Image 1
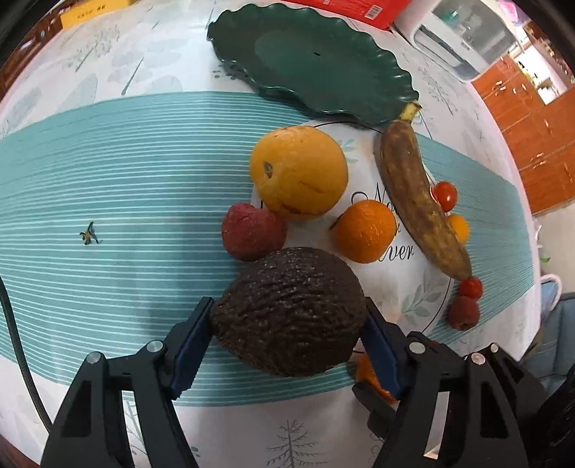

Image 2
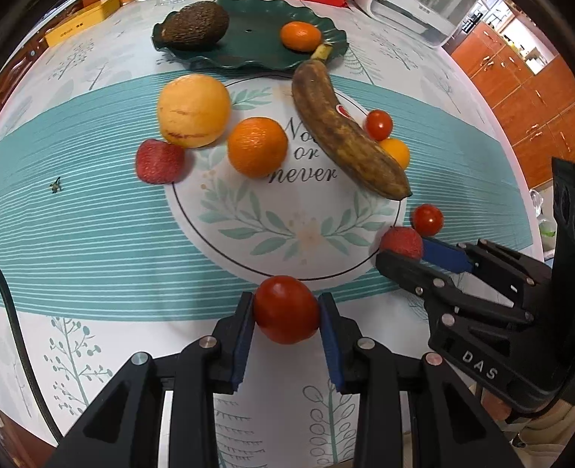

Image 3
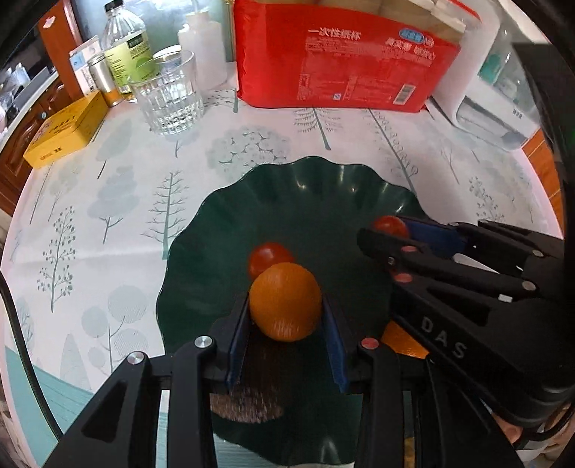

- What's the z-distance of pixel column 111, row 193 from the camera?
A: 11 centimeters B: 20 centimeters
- B
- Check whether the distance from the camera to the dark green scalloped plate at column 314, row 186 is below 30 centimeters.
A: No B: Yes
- B
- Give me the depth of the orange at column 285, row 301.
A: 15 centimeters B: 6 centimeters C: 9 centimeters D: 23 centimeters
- C
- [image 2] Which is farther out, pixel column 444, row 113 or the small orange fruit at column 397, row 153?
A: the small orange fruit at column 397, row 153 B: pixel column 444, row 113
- B
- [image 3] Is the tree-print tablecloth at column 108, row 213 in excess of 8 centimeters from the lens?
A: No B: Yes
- B
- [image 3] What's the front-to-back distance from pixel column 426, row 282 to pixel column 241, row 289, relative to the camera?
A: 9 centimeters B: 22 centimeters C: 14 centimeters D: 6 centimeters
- A
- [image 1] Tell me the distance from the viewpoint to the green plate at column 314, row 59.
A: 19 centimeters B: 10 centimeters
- A
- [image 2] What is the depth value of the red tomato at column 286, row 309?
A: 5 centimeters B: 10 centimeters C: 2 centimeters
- B
